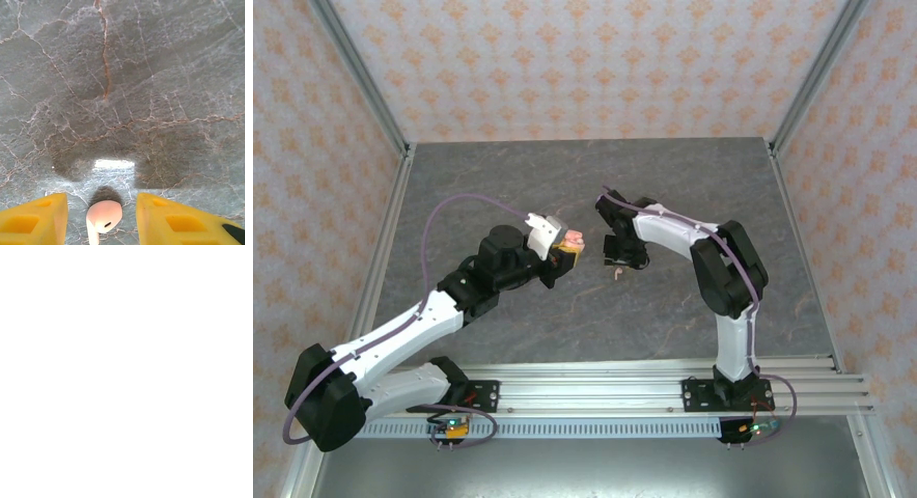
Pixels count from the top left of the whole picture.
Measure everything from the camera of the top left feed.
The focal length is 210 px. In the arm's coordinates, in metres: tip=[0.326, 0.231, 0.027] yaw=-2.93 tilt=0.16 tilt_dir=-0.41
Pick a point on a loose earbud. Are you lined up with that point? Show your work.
Loose earbud: pixel (103, 214)
Spot straight below the gripper: (104, 186)
Gap right in the image ≈ 0.001 m
Gap up in the image ≈ -0.011 m
Image right, in the arm's axes = (cos(yaw), sin(yaw)) = (cos(-2.93), sin(-2.93)) = (-0.978, -0.210)
Image up, in the arm's axes = (-sin(yaw), cos(yaw)) = (0.210, -0.978)
Move = gap right × image right + gap up × image up = 0.001 × (-0.978, -0.210) + (-0.011) × (0.210, -0.978) = (-0.003, 0.011) m
New position = tip + move = (0.326, 0.231) + (-0.003, 0.011) = (0.323, 0.242) m
Distance to move = √((-0.003)² + 0.011²) = 0.011 m
Lined up (within 0.02 m)? 0.011 < 0.02, so yes
